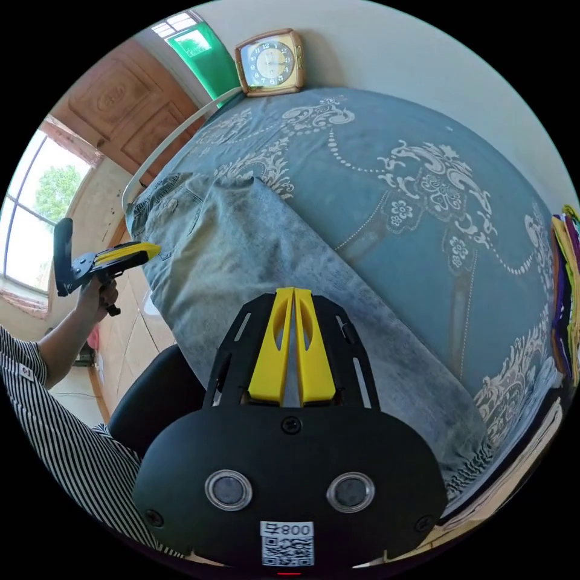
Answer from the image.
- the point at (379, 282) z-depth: 23.6 centimetres
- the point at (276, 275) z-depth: 27.4 centimetres
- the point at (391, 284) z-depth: 22.9 centimetres
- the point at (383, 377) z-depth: 20.2 centimetres
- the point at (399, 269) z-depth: 23.0 centimetres
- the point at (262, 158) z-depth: 36.9 centimetres
